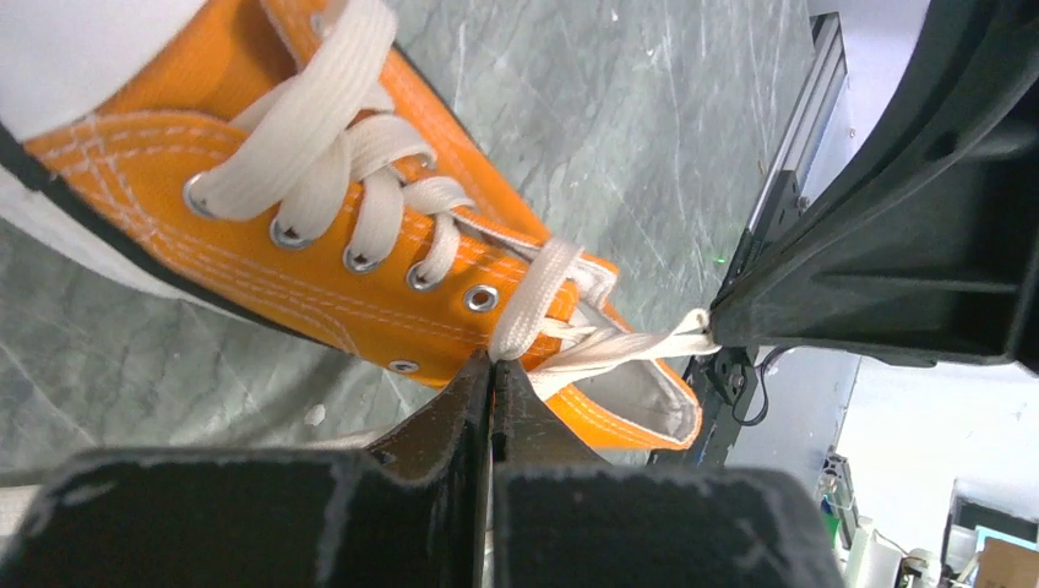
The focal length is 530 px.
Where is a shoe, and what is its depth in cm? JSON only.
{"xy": [272, 186], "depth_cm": 9.6}
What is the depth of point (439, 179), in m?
0.128
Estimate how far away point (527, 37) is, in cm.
21.4
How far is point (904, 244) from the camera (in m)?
0.154
